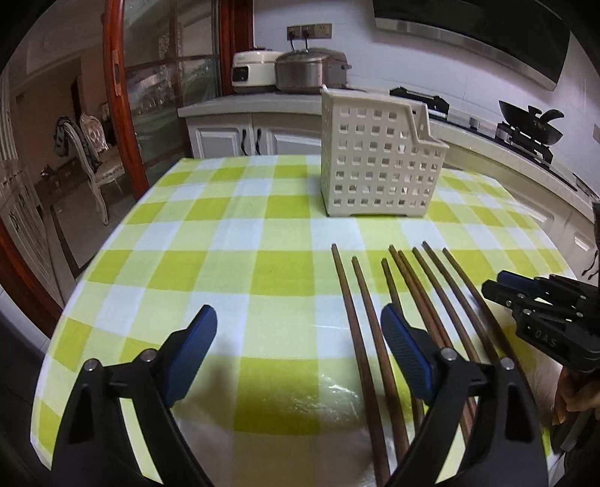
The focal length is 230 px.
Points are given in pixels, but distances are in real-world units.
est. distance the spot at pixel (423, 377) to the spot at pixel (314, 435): 9.7 cm.
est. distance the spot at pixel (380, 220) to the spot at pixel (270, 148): 59.8 cm.
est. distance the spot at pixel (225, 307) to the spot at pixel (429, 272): 20.0 cm.
